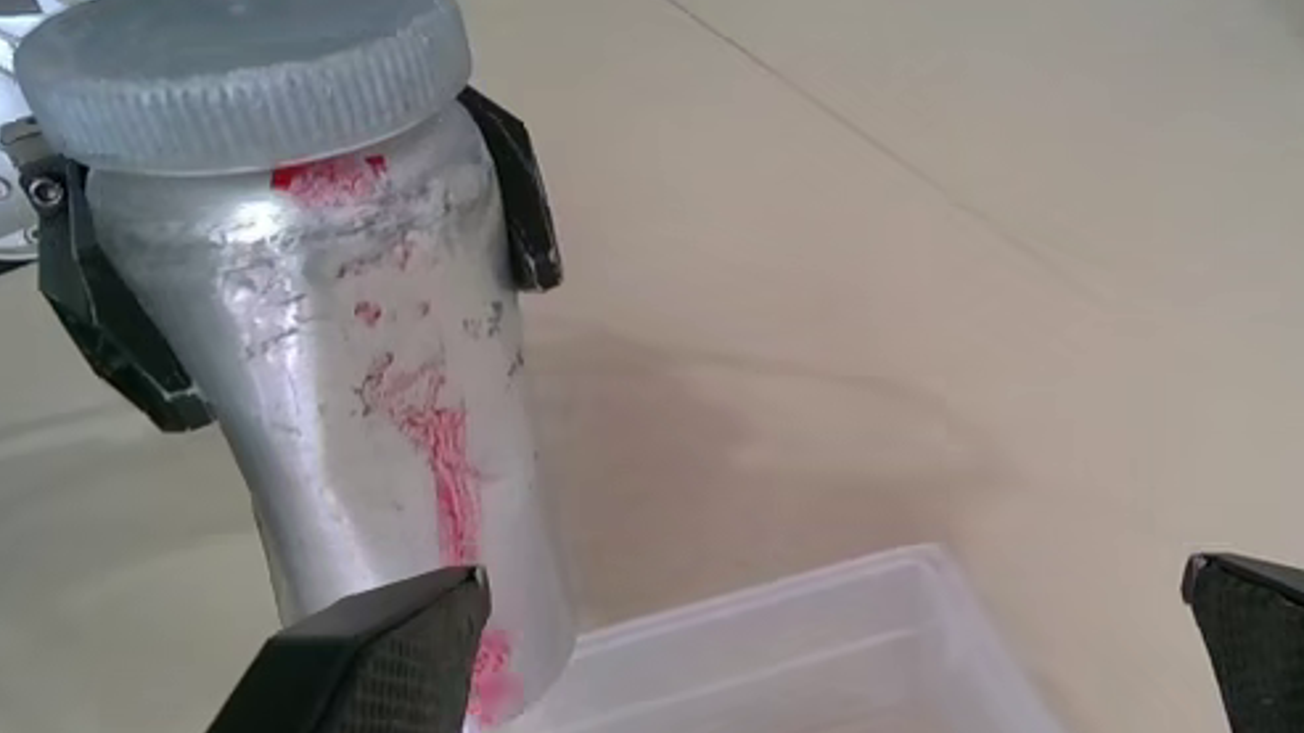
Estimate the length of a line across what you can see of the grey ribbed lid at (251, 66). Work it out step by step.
Real size ≈ 5.1 cm
Edges: (30, 105), (463, 30)
Size in pixels = sqrt((463 - 30)^2 + (105 - 30)^2) = 439 px
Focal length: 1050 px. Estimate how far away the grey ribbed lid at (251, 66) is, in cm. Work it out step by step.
Distance = focal length * real size / size in pixels = 1050 * 5.1 / 439 = 12.2 cm
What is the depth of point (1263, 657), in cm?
9.0
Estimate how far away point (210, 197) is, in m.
0.124
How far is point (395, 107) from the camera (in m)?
0.127
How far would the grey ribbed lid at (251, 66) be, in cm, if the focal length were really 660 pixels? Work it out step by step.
Distance = focal length * real size / size in pixels = 660 * 5.1 / 439 = 7.7 cm
